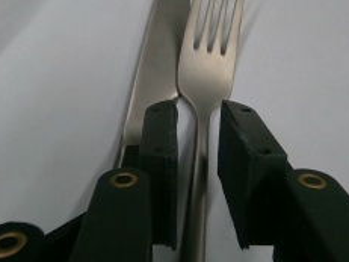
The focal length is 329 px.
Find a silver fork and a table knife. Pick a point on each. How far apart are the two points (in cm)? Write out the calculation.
Silver fork: pixel (216, 39), depth ≈ 14.4 cm
Table knife: pixel (160, 39), depth ≈ 14.4 cm
Gap in the image plane ≈ 2.5 cm
Depth gap = 14.4 − 14.4 = 0.0 cm
Total distance = √(gap in the image plane² + depth gap²) = √(2.5² + 0.0²) = 2.5 cm
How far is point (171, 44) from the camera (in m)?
0.143
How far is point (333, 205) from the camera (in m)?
0.061
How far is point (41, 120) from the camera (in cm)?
12.7
